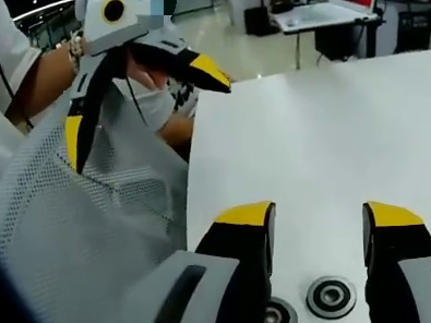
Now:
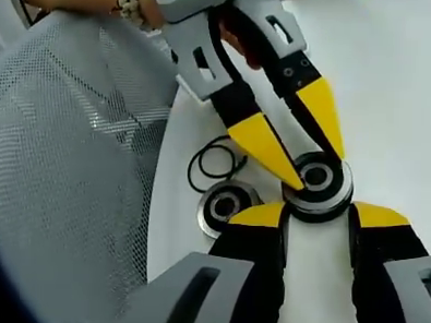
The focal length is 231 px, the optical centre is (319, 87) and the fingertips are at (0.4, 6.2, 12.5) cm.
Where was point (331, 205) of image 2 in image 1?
[344, 312]
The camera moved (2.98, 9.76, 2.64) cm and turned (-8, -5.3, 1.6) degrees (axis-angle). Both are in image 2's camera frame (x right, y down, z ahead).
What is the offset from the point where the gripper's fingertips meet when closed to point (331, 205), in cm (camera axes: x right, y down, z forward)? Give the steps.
Match in image 1: (344, 312)
Lens distortion: too large to triangulate
Depth by eye ≈ 11.1 cm
Right of the camera ≈ 0.6 cm
Down from the camera ≈ 6.3 cm
Offset = (right, down, depth) − fingertips = (0.6, 6.3, 11.1) − (0.4, 6.2, 12.5) = (0.2, 0.1, -1.4) cm
Between the fingers? yes
